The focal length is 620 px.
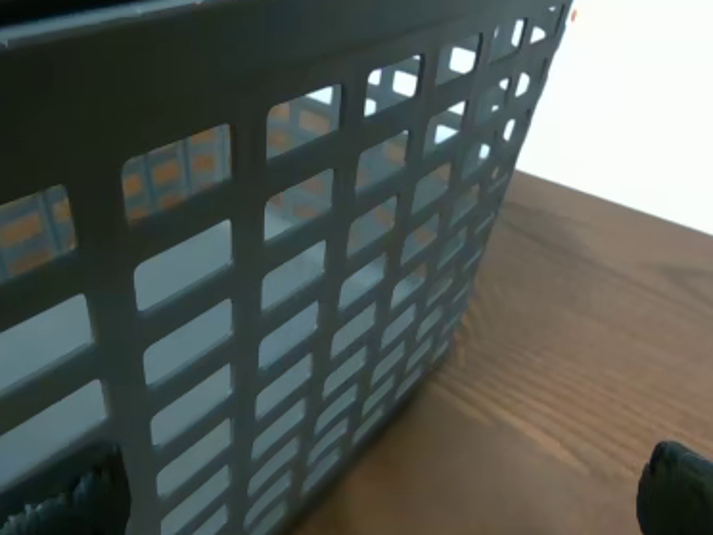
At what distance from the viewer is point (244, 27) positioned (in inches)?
4.05

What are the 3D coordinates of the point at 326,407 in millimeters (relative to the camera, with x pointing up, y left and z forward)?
(-54, 11, 241)

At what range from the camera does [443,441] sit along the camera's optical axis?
1.186 ft

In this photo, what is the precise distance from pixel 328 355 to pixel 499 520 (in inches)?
6.65

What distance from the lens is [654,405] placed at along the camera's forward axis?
39.5 cm

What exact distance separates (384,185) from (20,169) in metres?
0.11

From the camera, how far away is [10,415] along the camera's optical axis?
111mm

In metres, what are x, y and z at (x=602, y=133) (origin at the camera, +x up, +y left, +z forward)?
(0.133, -0.244, 0.603)

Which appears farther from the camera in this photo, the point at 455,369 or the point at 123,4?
the point at 455,369

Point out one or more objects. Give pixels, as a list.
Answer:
- basket (146, 200)

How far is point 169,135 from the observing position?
105 mm

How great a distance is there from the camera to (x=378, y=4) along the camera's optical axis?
0.13 meters

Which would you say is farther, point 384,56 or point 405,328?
point 405,328

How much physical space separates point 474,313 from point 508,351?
0.04 meters

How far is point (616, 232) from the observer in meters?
0.57

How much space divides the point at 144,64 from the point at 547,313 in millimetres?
418

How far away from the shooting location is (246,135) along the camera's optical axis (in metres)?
0.12

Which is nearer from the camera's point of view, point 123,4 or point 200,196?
point 123,4
